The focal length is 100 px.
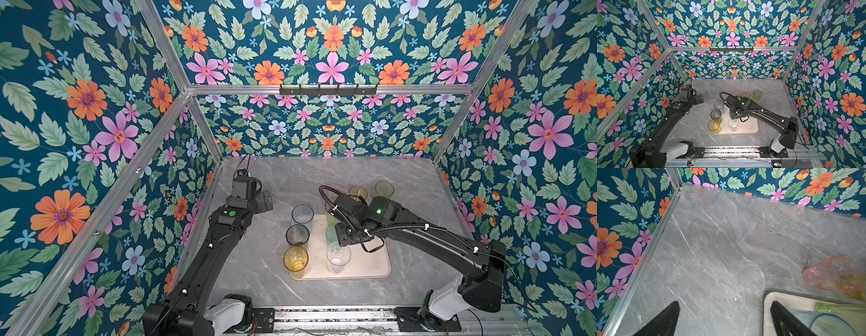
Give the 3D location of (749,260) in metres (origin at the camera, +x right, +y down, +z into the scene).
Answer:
(0.062, 0.028, 0.335)

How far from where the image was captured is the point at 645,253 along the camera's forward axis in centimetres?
35.0

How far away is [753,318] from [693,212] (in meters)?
0.410

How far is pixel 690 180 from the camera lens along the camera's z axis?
450mm

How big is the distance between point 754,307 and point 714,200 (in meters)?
0.412

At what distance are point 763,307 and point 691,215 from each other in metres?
0.400

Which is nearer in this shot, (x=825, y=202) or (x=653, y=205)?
(x=653, y=205)

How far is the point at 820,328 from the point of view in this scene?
15.7cm

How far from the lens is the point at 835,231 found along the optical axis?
41.3 cm

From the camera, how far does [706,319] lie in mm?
262

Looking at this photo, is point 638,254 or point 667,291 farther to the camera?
point 638,254

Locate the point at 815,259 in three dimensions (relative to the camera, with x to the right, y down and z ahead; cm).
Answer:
(30.1, 2.4, 36.1)

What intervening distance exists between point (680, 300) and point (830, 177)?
646 millimetres

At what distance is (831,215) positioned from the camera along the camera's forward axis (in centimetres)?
44.2

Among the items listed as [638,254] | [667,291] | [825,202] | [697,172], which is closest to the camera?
[667,291]

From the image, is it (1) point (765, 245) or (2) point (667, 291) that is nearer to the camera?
(2) point (667, 291)

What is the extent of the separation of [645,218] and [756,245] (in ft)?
1.411

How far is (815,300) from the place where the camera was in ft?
0.996

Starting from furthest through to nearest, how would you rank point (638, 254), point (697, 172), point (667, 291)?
point (697, 172)
point (638, 254)
point (667, 291)

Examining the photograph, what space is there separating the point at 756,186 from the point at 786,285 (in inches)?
15.54

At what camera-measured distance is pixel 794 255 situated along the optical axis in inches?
14.09

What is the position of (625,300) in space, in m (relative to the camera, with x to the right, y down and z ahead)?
(-0.323, 0.140, 0.269)

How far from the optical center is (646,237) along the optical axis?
1.180 ft
